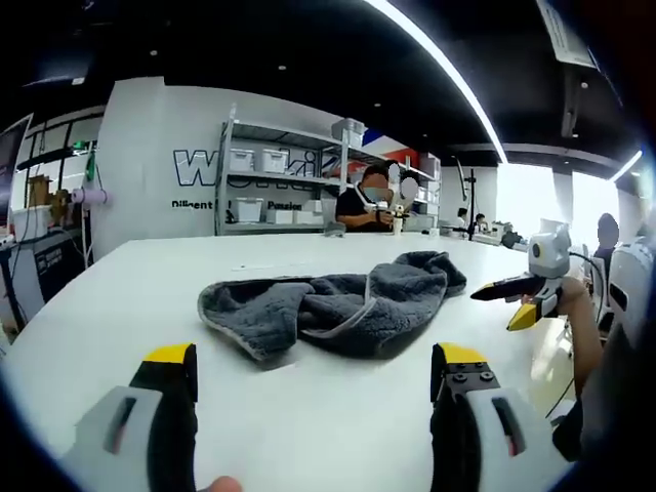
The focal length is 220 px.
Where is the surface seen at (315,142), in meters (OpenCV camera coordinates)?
(-0.107, -1.446, 2.741)

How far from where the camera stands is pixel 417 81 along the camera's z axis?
7.219 ft

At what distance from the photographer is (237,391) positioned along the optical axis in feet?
0.499

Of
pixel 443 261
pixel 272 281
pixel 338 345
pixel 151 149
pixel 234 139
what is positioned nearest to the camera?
pixel 338 345

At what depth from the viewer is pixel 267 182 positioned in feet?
9.179

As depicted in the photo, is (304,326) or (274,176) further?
(274,176)

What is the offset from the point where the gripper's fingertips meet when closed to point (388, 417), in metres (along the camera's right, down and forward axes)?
(0.057, 0.090, 0.006)

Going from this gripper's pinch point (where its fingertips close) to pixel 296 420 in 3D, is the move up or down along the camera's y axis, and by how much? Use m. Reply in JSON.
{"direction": "down", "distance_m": 0.087}

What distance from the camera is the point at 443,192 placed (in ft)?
18.036

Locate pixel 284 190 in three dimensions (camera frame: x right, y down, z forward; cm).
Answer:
(-54.9, -81.9, 297.5)

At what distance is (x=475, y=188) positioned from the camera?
481.0cm

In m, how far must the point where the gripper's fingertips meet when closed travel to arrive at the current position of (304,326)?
0.146

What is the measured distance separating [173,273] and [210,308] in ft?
0.943

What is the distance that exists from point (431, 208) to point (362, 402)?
5.348 meters

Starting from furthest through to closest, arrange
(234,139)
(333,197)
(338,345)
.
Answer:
(333,197)
(234,139)
(338,345)

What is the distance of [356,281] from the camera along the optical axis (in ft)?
1.298

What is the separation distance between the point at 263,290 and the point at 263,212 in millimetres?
2672

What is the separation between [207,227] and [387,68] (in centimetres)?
317.7

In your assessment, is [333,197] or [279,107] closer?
[279,107]

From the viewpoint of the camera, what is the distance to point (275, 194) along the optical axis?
9.543ft

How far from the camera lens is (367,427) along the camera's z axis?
0.399 feet

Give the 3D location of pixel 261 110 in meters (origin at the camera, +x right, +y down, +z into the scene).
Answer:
(-0.869, -1.957, 2.536)

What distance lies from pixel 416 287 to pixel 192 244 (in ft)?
2.798

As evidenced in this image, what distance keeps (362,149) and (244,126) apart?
5.651ft

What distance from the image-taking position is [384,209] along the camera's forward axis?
152.6 cm

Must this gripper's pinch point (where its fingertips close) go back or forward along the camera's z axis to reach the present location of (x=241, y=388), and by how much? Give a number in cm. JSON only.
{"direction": "forward", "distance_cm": 3.2}
